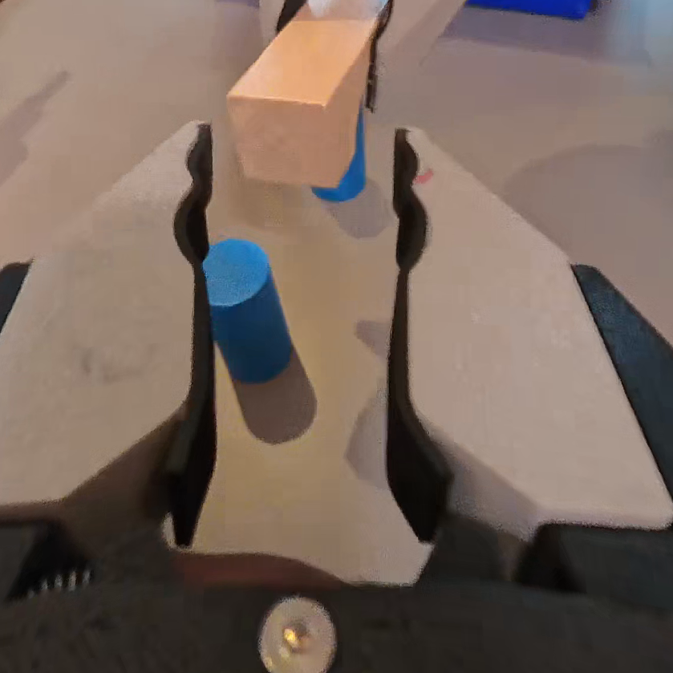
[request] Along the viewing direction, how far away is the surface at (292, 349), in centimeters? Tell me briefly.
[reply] From the viewpoint of this photo, the surface at (292, 349) is 28.3 cm away.
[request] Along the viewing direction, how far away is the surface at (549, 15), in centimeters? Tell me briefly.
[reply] From the viewpoint of this photo, the surface at (549, 15) is 37.5 cm away.
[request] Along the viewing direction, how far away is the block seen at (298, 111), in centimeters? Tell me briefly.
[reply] From the viewpoint of this photo, the block seen at (298, 111) is 16.6 cm away.
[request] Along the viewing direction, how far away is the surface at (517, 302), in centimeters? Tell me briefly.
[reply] From the viewpoint of this photo, the surface at (517, 302) is 8.9 cm away.
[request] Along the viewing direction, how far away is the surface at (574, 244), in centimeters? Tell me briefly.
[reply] From the viewpoint of this photo, the surface at (574, 244) is 29.9 cm away.
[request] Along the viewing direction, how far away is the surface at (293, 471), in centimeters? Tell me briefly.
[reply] From the viewpoint of this photo, the surface at (293, 471) is 26.1 cm away.
